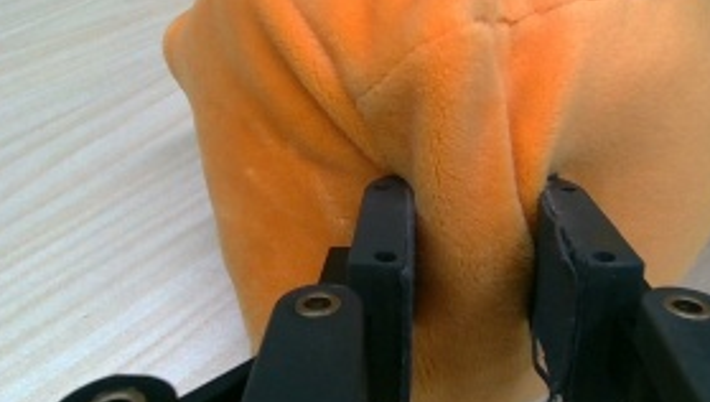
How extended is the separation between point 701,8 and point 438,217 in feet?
0.267

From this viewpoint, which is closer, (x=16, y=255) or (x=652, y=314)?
(x=652, y=314)

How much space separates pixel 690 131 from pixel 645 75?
1.8 cm

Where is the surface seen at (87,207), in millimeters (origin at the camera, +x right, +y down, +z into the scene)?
(-85, 2, 189)

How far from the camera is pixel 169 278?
0.172 metres

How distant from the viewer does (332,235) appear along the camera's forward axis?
0.108 meters

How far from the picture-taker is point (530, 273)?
93 millimetres

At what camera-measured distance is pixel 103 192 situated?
0.634ft

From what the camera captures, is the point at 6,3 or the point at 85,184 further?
the point at 6,3

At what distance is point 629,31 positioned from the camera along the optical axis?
0.352 ft

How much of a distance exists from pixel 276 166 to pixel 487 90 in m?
0.044

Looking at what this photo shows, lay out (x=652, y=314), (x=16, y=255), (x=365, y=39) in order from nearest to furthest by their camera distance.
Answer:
1. (x=652, y=314)
2. (x=365, y=39)
3. (x=16, y=255)

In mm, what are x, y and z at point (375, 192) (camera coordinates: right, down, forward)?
(4, -2, 94)

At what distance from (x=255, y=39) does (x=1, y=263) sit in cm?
11.5

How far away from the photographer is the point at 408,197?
0.093 metres

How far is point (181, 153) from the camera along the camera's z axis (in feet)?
0.668

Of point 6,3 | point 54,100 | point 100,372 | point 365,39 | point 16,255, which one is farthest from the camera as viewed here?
point 6,3

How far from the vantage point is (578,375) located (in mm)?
75

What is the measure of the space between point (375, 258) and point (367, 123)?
0.094 feet

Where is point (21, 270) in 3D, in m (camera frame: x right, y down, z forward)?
(-0.097, 0.020, 0.175)

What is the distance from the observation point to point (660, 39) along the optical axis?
0.101 meters

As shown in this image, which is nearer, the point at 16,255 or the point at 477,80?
the point at 477,80
